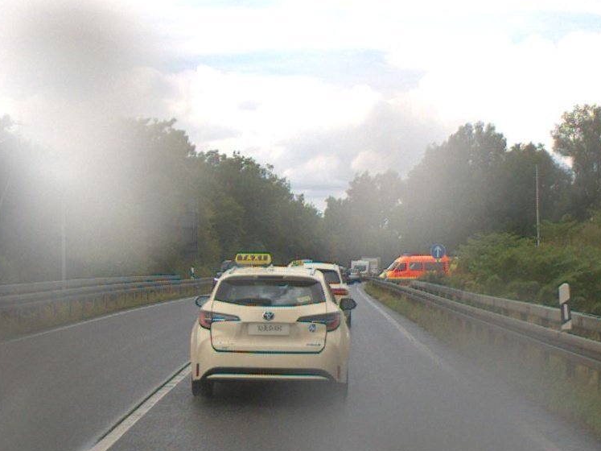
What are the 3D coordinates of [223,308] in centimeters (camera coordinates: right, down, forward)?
(-81, 83, 1362)

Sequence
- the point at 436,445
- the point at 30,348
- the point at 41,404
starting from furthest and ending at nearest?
the point at 30,348 → the point at 41,404 → the point at 436,445

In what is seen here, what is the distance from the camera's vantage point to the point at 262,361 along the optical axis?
1342cm

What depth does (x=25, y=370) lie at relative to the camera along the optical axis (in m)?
18.0

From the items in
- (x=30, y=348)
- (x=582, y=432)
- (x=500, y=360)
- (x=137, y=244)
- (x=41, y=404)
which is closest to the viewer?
(x=582, y=432)

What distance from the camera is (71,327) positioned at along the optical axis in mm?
29145

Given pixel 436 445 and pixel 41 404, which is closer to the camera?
pixel 436 445

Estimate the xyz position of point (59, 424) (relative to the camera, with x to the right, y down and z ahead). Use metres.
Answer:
(-2.20, 1.73, 11.85)

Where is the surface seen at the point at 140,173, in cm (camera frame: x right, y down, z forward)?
(-882, -273, 7183)

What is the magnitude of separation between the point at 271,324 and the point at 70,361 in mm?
6785

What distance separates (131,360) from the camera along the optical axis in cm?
1984

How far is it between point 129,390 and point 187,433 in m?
3.90

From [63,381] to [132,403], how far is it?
108 inches

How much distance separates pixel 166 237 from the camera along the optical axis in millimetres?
77150

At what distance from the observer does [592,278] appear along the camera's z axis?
133 ft

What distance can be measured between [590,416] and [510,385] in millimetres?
3724

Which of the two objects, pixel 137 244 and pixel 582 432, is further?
pixel 137 244

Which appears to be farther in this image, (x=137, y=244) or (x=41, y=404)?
(x=137, y=244)

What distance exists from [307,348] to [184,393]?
6.72 feet

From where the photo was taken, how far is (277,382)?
1349cm

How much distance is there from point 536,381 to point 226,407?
4620 millimetres

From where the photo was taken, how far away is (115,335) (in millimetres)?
26047

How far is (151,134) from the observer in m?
76.0
